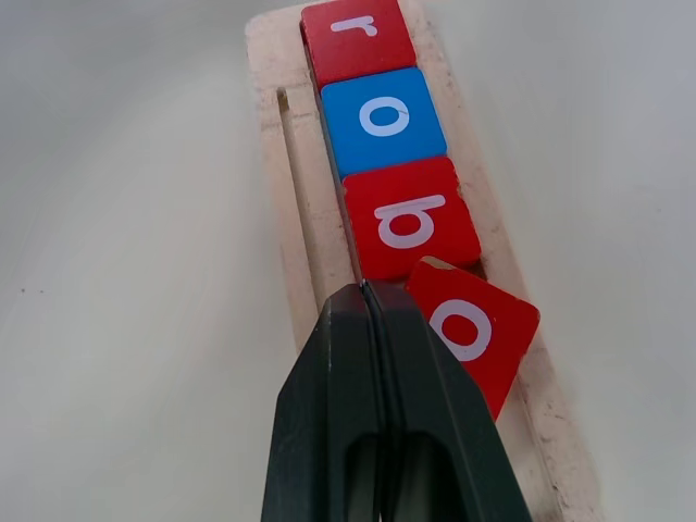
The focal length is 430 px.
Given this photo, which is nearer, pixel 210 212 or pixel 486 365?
pixel 486 365

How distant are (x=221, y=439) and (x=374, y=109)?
94mm

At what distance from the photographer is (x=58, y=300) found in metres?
0.124

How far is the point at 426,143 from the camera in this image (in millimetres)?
110

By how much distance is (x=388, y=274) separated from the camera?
101mm

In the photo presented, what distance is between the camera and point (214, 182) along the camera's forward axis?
13.2 cm

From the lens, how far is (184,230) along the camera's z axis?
0.418 ft

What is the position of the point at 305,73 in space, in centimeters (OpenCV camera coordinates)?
(-1.1, -5.5, 12.6)

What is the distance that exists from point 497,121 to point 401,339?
0.092 meters

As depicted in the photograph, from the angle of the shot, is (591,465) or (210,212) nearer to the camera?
(591,465)

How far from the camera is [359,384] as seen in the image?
0.204 ft

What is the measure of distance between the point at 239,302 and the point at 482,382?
6.6 cm

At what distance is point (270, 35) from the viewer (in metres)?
0.131

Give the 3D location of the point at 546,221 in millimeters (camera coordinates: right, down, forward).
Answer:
(57, -11, 121)

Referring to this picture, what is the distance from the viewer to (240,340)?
11.6 cm

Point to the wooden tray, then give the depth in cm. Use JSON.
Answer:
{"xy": [285, 163], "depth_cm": 11.7}

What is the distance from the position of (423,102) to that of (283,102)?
0.133ft
